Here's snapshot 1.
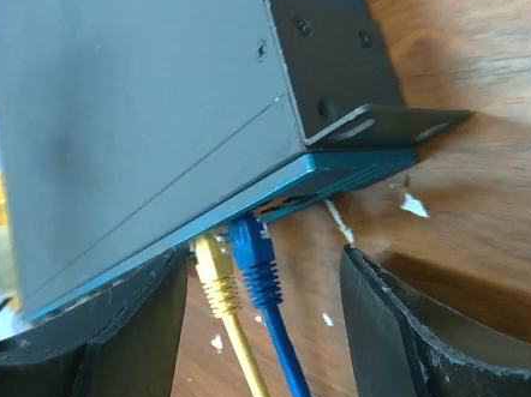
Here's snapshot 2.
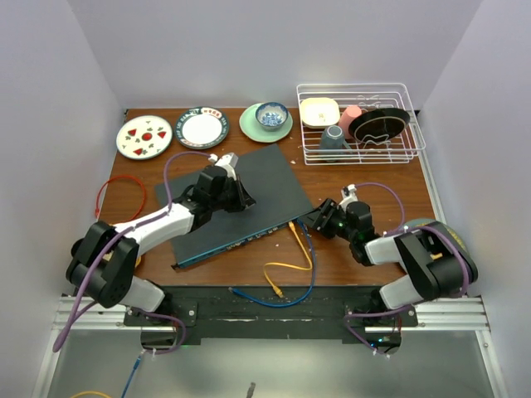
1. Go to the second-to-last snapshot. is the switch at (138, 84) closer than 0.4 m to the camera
Yep.
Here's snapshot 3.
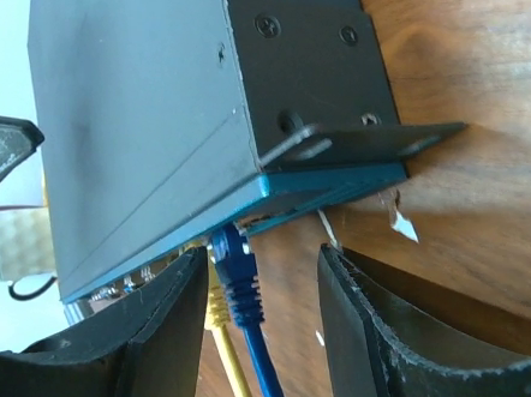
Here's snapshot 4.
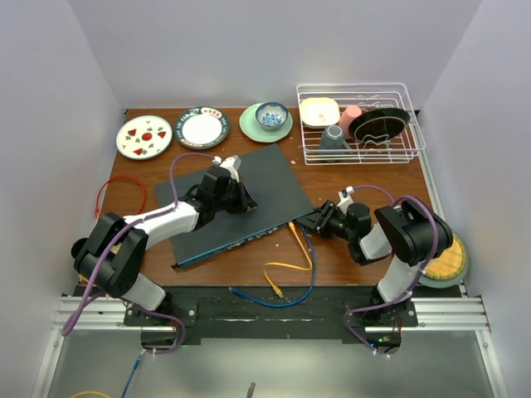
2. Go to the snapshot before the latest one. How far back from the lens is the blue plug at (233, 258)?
0.144 m.
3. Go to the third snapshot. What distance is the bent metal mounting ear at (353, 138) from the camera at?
0.091 m.
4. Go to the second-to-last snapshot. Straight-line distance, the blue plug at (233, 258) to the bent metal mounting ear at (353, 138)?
0.067 m.
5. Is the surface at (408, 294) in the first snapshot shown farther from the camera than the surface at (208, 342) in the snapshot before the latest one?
Nope.
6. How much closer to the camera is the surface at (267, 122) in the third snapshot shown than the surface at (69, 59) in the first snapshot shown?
0.157 m.
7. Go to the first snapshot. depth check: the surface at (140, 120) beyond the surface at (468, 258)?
Yep.
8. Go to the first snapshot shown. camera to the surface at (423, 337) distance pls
0.078 m.
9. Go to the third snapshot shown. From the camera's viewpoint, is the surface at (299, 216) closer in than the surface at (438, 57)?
Nope.
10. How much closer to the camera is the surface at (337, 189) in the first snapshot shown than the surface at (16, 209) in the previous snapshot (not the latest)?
0.452 m.
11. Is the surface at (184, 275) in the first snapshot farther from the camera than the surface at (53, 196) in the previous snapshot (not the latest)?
Nope.
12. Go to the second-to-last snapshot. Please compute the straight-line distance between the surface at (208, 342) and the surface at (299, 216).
0.124 m.
